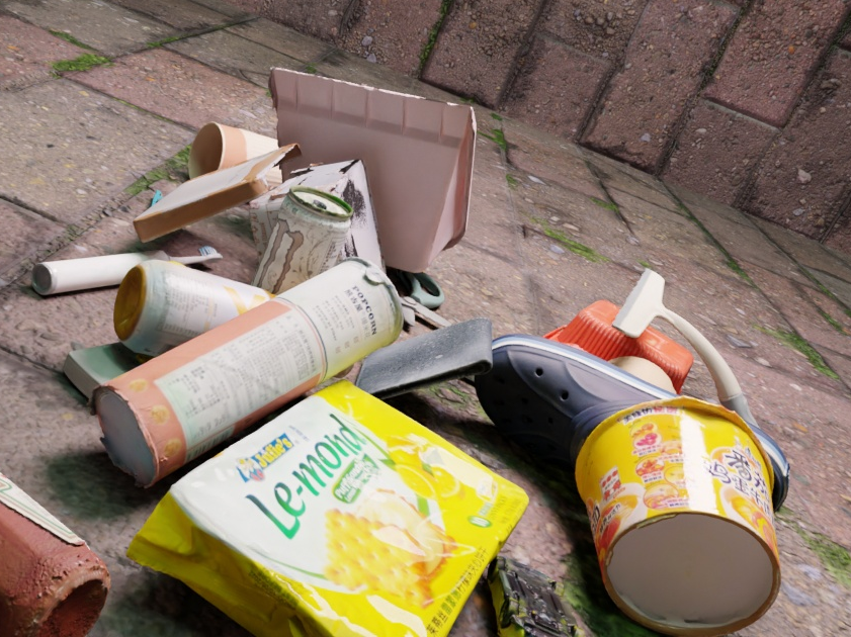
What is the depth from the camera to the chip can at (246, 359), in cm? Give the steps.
Opposite edges: (105, 448), (390, 281)
Physical span across the view ≈ 21.8 cm
Span in the image = sqrt((390 - 105)^2 + (448 - 281)^2) = 330 px
Focal length ≈ 930 px
Depth = focal length * physical span / span in the image = 930 * 21.8 / 330 = 61.4 cm
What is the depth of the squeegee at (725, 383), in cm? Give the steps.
Opposite edges: (628, 294), (788, 471)
Physical span across the view ≈ 22.8 cm
Span in the image = sqrt((788 - 628)^2 + (471 - 294)^2) = 239 px
Depth = focal length * physical span / span in the image = 930 * 22.8 / 239 = 88.7 cm
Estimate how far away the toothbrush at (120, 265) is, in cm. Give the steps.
Opposite edges: (31, 281), (221, 254)
Physical span across the view ≈ 17.1 cm
Span in the image = sqrt((221 - 31)^2 + (281 - 254)^2) = 192 px
Depth = focal length * physical span / span in the image = 930 * 17.1 / 192 = 82.8 cm
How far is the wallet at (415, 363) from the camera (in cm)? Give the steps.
Opposite edges: (355, 378), (492, 342)
Physical span across the view ≈ 11.9 cm
Span in the image = sqrt((492 - 355)^2 + (378 - 342)^2) = 142 px
Depth = focal length * physical span / span in the image = 930 * 11.9 / 142 = 77.9 cm
